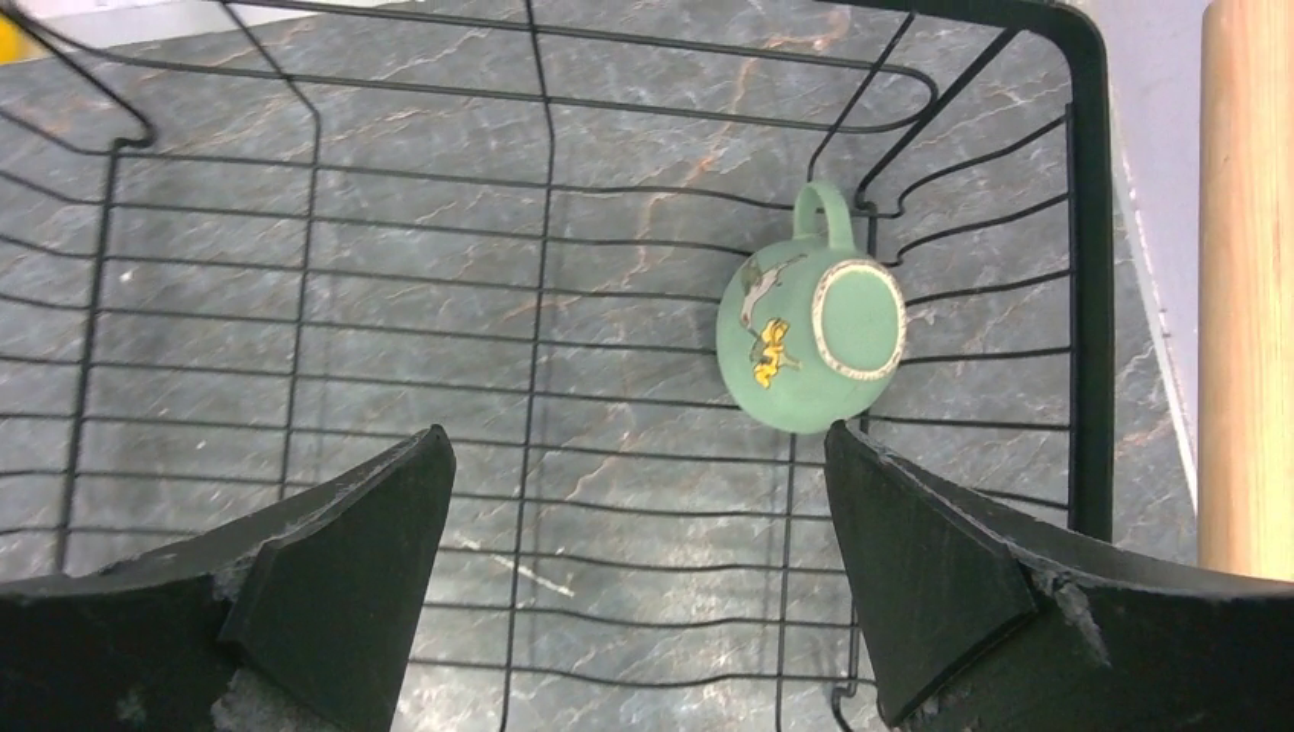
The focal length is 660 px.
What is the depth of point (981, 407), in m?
0.360
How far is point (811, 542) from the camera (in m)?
0.348
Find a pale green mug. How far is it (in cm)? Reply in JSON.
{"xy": [811, 331], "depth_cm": 26.5}
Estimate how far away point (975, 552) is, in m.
0.081
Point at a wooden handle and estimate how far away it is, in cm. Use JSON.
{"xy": [1247, 115], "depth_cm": 16.7}
